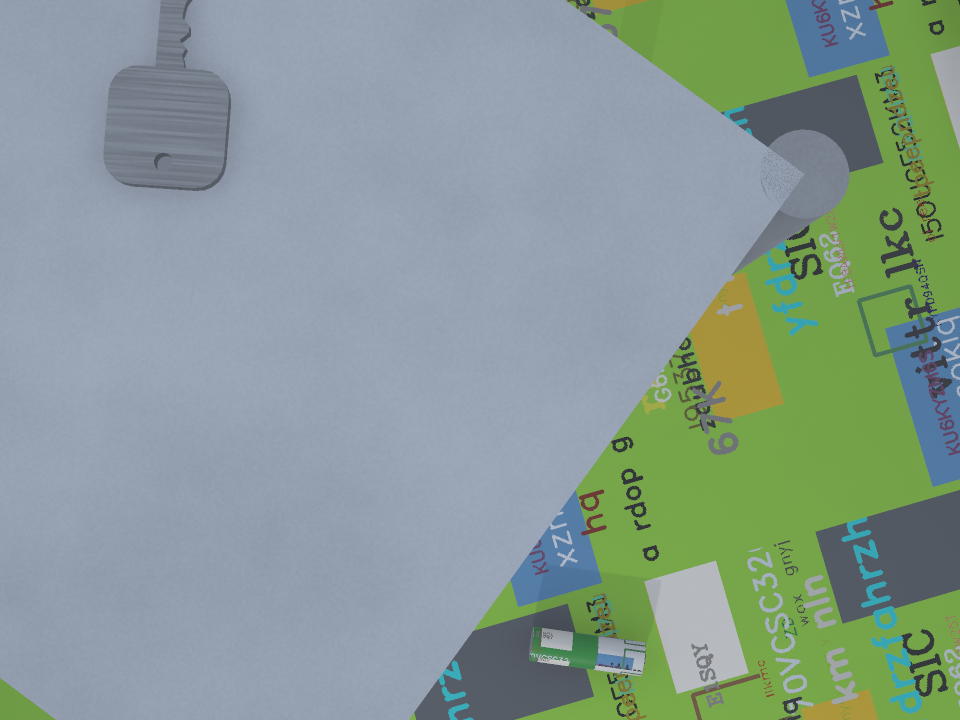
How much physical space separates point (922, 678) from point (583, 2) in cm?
48.1

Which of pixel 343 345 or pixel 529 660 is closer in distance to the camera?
pixel 343 345

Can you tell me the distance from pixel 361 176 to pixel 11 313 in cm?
8.2

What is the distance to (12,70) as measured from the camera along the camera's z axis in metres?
0.322

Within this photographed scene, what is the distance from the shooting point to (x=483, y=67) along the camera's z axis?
32.5 centimetres

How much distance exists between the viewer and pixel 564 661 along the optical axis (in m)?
0.899

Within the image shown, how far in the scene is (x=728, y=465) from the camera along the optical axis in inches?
36.54

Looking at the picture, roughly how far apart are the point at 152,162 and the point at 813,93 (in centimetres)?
70.2

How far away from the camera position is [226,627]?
0.315m

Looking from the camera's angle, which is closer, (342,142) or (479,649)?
(342,142)

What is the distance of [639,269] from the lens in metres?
0.322

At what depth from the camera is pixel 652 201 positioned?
1.061ft

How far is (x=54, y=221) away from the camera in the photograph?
320 mm

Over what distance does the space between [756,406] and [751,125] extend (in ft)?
0.594

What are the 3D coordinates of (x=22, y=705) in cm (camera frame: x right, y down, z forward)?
(-28.4, 21.4, 90.8)

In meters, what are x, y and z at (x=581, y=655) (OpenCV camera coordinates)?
(0.062, 0.181, 0.897)
